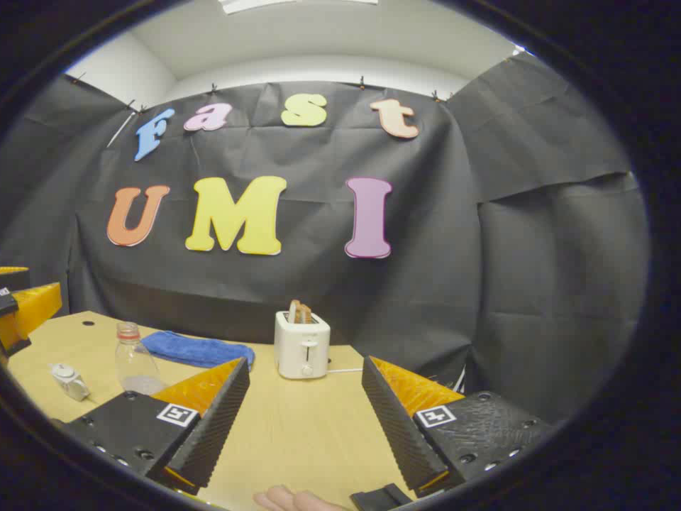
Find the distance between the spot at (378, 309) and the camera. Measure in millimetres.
739 mm.

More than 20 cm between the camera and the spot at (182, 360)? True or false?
True.

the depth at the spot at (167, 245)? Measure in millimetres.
692 mm.

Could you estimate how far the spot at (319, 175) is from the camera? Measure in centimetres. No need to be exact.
79 cm.

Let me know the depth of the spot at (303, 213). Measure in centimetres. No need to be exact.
76 cm.

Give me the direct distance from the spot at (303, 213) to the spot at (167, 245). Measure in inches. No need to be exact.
22 in.

